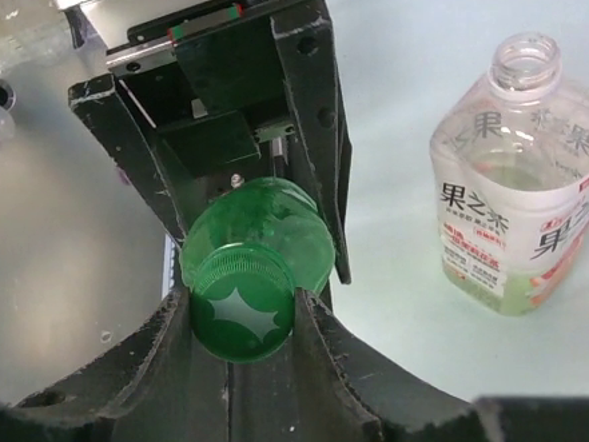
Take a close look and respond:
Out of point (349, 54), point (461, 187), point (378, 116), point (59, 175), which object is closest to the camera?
point (461, 187)

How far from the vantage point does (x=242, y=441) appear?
40.9cm

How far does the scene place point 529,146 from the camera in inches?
10.29

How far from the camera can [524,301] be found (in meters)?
0.369

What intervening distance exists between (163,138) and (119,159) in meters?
0.030

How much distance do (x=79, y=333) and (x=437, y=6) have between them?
0.519 m

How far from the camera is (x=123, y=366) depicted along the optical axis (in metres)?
0.086

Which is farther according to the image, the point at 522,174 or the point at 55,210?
the point at 55,210

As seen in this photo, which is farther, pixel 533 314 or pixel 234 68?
pixel 533 314

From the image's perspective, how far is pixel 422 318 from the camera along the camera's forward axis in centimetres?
42.3

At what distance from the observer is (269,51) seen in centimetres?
21.5

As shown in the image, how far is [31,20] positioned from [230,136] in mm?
627

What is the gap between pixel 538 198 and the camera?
265 mm

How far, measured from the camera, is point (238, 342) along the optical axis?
137 millimetres

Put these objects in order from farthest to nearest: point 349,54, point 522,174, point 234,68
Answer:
point 349,54 → point 522,174 → point 234,68

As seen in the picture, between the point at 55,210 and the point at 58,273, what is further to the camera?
the point at 55,210

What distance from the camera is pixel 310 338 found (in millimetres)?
103

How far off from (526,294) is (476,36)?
0.311 meters

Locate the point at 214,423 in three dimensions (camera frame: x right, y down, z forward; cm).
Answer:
(-6.6, 16.7, 42.0)

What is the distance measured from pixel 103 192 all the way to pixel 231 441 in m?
0.331

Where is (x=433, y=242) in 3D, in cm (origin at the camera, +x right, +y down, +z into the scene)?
(11.7, 1.9, 45.5)

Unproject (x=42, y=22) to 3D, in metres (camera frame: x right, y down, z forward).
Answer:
(-0.366, -0.289, 0.732)

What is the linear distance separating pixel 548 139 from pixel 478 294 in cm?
16.6
